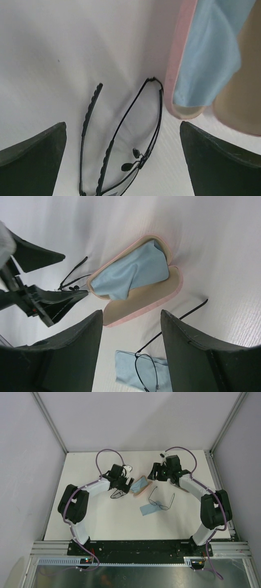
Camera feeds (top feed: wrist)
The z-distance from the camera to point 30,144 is 3.8 inches.
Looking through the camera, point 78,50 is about 7.0 inches away.
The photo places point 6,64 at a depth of 7.1 inches.
